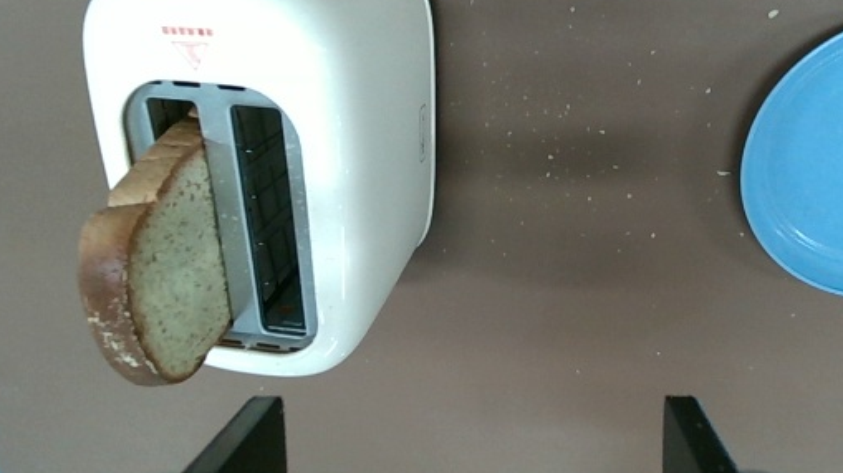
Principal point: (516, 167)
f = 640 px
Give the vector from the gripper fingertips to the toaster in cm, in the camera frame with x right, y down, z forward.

(-8.6, -11.8, 10.9)

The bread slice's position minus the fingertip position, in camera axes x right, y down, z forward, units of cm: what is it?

(-14.3, -1.3, 10.5)

